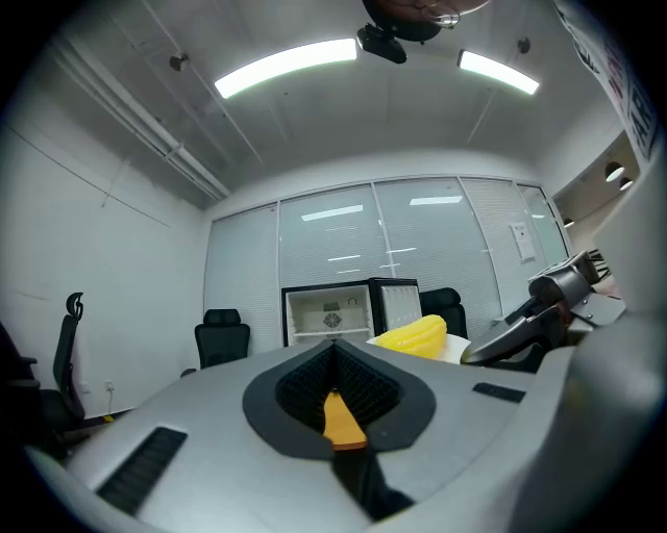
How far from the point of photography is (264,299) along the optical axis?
142.0 cm

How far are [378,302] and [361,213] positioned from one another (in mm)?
1081

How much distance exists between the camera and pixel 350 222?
1453 millimetres

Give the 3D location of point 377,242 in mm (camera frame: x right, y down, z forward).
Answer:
(395, -209, 1365)

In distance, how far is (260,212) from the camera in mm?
1668

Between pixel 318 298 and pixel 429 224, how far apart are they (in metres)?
1.237

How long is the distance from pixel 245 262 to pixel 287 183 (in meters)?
1.028

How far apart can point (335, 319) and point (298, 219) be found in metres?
1.129

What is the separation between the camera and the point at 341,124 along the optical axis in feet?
5.810

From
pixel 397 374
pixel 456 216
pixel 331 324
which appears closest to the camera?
pixel 397 374

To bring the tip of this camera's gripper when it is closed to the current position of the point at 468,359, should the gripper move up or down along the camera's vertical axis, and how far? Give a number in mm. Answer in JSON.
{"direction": "down", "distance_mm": 41}

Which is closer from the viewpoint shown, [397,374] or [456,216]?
[397,374]

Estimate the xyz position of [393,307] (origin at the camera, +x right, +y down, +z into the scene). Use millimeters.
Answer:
(255, 181, 632)

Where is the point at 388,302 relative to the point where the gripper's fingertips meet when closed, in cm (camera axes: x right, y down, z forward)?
(21.8, 10.0, 51.0)

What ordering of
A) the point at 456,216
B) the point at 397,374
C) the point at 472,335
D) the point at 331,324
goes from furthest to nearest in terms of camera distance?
the point at 456,216 > the point at 472,335 > the point at 331,324 > the point at 397,374

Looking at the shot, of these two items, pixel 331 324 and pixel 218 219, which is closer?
pixel 331 324

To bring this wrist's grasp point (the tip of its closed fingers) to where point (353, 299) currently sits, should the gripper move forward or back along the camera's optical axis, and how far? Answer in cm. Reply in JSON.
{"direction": "forward", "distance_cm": 71.6}

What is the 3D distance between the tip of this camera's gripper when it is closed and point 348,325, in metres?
0.734

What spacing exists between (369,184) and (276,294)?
1.447m

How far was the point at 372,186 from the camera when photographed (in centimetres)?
149.2

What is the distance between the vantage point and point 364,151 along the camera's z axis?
1646 mm

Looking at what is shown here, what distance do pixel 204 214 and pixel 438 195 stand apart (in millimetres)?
2979

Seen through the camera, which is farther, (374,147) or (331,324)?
(374,147)

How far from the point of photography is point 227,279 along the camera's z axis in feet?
5.064

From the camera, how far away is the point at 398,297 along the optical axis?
26.80 inches

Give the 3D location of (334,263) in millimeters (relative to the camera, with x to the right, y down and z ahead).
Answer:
(4, -13, 1384)

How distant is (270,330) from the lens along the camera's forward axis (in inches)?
52.59
